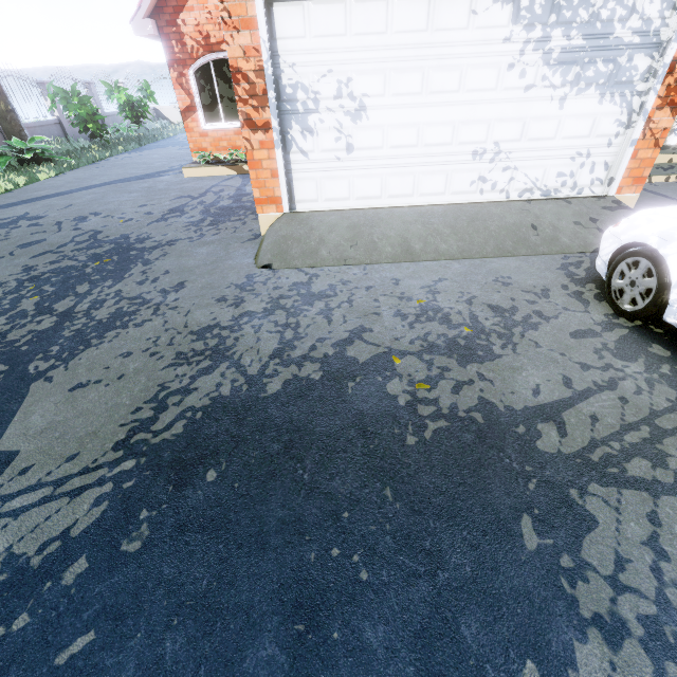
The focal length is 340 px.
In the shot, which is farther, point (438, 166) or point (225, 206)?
point (225, 206)

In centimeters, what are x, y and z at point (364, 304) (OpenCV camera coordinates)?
(28, -37, 369)

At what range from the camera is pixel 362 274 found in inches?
167

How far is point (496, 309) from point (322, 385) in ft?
6.69

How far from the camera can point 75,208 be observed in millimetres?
7332

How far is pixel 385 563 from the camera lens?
170 centimetres

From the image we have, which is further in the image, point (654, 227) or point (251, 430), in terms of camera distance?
point (654, 227)

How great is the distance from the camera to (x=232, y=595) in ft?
5.31

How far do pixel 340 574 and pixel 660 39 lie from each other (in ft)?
22.7

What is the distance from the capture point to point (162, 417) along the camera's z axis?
99.3 inches

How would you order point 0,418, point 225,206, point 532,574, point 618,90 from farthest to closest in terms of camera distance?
1. point 225,206
2. point 618,90
3. point 0,418
4. point 532,574

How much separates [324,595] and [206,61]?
11570mm

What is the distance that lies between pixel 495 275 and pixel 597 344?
1418 mm

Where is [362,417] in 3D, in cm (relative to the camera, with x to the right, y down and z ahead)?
(17, 57, 244)

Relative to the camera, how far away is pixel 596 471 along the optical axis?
80.3 inches

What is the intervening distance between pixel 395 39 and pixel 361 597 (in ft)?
18.4

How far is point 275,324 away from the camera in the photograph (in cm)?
345

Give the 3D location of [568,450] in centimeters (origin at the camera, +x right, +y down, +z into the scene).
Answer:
(147, 71, 216)

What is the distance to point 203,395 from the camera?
106 inches

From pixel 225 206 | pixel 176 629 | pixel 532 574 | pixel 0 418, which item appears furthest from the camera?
pixel 225 206

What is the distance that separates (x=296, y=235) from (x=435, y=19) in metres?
3.07

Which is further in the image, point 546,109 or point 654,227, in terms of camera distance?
point 546,109

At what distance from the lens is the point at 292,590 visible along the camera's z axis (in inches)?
63.9
